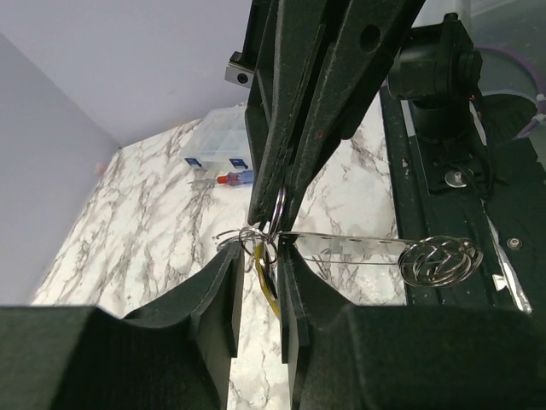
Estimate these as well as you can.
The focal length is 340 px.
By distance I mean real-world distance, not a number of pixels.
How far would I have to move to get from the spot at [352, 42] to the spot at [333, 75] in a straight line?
0.5 inches
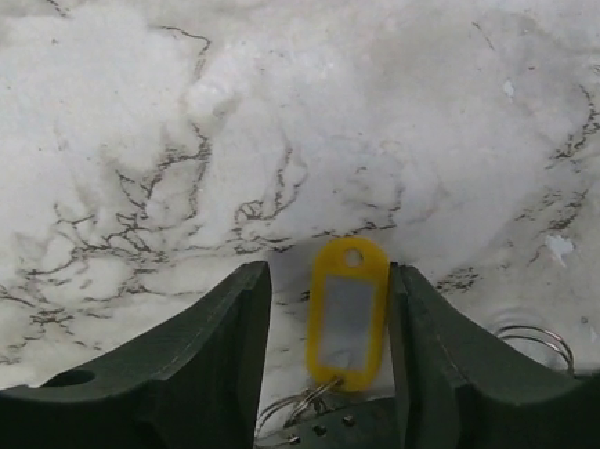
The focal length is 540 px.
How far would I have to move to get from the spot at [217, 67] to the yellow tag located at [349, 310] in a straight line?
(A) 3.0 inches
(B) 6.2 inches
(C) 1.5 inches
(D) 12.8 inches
A
